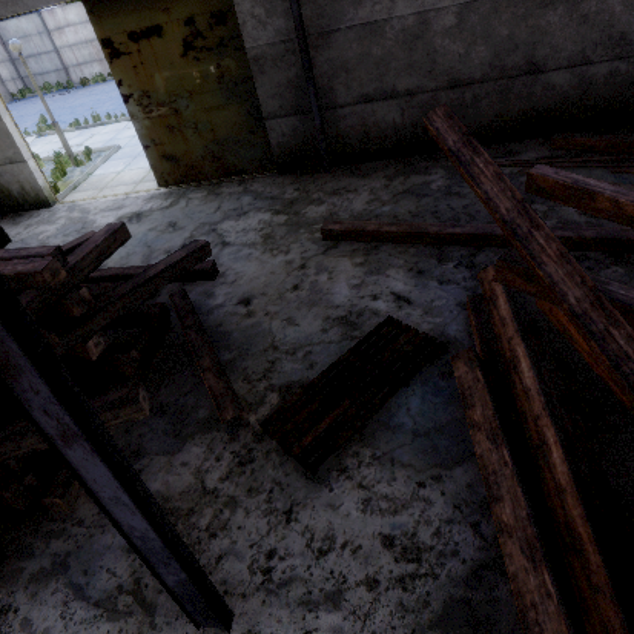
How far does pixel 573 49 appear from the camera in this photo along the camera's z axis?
25.8ft

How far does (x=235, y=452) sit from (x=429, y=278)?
3245 mm

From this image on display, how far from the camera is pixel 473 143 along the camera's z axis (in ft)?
13.9

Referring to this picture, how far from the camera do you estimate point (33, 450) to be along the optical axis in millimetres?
4500

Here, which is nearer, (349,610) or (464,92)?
(349,610)

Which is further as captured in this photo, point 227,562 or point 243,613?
point 227,562

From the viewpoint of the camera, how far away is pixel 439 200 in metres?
7.89

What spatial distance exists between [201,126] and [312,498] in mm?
7960

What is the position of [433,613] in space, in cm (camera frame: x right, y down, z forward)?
(79, 200, 362)

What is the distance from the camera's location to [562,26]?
25.1 feet

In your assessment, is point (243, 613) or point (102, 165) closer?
point (243, 613)

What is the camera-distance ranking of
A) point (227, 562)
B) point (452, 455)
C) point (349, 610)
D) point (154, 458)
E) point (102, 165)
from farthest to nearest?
point (102, 165) > point (154, 458) > point (452, 455) > point (227, 562) > point (349, 610)

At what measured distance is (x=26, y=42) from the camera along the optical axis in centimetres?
2463

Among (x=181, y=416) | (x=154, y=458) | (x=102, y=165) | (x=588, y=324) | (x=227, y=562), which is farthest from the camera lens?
(x=102, y=165)

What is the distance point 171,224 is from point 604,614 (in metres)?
8.34

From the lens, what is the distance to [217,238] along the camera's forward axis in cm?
841

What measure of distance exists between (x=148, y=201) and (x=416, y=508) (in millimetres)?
8607

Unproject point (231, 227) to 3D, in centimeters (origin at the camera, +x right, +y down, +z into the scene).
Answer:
(-155, -163, 861)

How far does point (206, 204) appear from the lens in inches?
378

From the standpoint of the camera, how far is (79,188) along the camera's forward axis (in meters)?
12.2

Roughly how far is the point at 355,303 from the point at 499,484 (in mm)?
3130

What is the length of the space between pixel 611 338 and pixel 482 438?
4.08 ft

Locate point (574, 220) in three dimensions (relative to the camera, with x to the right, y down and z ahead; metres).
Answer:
(3.52, -1.36, 6.75)
